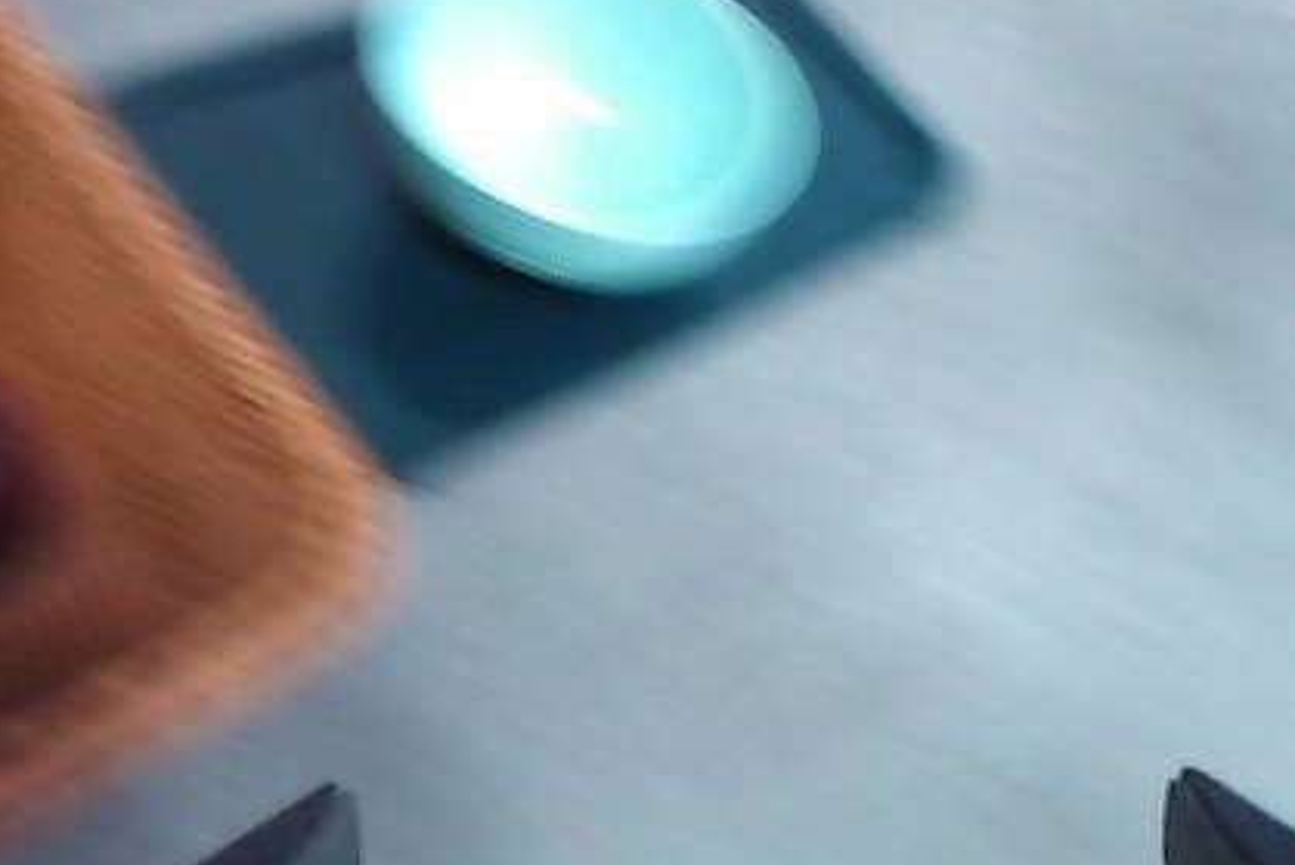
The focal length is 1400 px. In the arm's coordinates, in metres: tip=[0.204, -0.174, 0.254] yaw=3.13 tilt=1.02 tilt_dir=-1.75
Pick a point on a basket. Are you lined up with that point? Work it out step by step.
Basket: pixel (209, 537)
Spot straight below the gripper: below the image
Offset right in the image: about -0.091 m
Offset up in the image: about 0.144 m
Image right, in the arm's axes = (cos(yaw), sin(yaw)) = (cos(3.13), sin(3.13)) = (-1.000, 0.012)
Image up, in the arm's axes = (-sin(yaw), cos(yaw)) = (-0.012, -1.000)
Move = offset right * image right + offset up * image up = -0.091 * (-1.000, 0.012) + 0.144 * (-0.012, -1.000) = (0.089, -0.145) m
New position = tip + move = (0.204, -0.174) + (0.089, -0.145) = (0.293, -0.319) m
Length of the move = sqrt(0.089^2 + (-0.145)^2) = 0.170 m
Lined up (within 0.02 m)? 0.170 >= 0.02, so no
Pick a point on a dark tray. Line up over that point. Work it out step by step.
Dark tray: pixel (429, 339)
Spot straight below the gripper: below the image
Offset right in the image: about -0.050 m
Offset up in the image: about 0.235 m
Image right, in the arm's axes = (cos(yaw), sin(yaw)) = (cos(3.13), sin(3.13)) = (-1.000, 0.012)
Image up, in the arm's axes = (-sin(yaw), cos(yaw)) = (-0.012, -1.000)
Move = offset right * image right + offset up * image up = -0.050 * (-1.000, 0.012) + 0.235 * (-0.012, -1.000) = (0.047, -0.236) m
New position = tip + move = (0.204, -0.174) + (0.047, -0.236) = (0.251, -0.410) m
Length of the move = sqrt(0.047^2 + (-0.236)^2) = 0.241 m
Lined up to begin with (within 0.02 m)? 0.241 >= 0.02, so no
